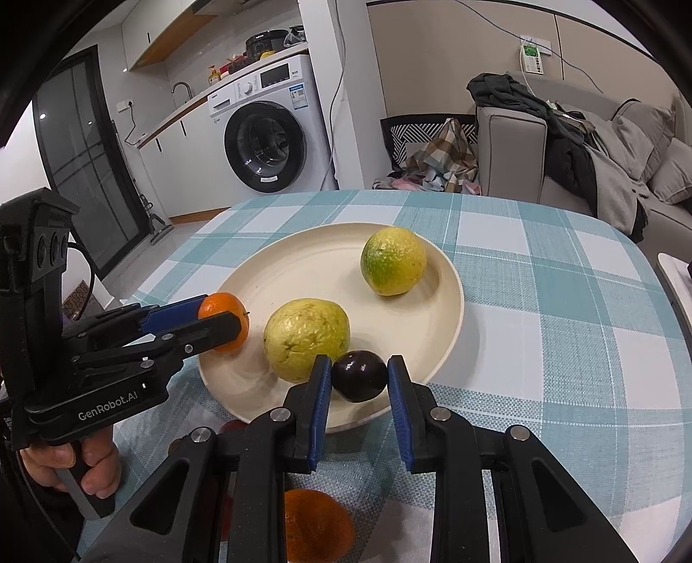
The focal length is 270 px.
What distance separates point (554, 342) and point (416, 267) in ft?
0.381

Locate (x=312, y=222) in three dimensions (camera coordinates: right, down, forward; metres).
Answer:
(-0.059, -0.100, 0.329)

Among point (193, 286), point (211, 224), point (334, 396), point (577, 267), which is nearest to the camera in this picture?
point (334, 396)

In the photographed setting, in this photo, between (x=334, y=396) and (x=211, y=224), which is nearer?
(x=334, y=396)

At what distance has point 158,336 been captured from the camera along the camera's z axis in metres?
0.111

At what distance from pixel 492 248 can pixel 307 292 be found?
17.9 centimetres

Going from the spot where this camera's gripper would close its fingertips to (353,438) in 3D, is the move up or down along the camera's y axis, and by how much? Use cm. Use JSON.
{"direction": "down", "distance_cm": 4.1}

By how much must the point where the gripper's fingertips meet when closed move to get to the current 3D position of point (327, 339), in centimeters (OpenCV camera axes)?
(-1.7, -1.6, 0.7)

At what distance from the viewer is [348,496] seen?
4.38 inches

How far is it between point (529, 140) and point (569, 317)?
27.16 inches

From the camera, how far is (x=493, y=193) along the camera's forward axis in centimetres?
72.3

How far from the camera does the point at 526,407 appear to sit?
125 mm

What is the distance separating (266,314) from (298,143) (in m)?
1.026

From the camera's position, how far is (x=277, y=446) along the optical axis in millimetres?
64

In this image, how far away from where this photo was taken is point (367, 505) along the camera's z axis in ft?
0.348

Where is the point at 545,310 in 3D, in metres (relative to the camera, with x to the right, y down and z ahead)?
(0.145, 0.008, 0.170)

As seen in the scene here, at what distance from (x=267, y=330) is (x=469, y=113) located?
5.046ft

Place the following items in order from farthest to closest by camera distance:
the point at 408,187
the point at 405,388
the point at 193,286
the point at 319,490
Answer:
the point at 408,187 → the point at 193,286 → the point at 319,490 → the point at 405,388

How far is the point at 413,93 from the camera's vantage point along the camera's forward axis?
1.113 metres

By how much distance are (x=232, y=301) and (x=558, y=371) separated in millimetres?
223

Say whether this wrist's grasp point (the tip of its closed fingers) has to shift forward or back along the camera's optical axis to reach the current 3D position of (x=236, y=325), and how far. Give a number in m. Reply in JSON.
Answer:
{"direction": "forward", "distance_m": 0.025}

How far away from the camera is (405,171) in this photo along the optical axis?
1.400m

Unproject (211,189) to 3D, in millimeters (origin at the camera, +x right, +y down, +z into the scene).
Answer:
(-994, -750, 1483)

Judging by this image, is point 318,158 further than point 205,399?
Yes

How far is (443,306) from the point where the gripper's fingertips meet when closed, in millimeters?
80

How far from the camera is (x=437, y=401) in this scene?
14.2cm

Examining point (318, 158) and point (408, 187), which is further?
point (408, 187)
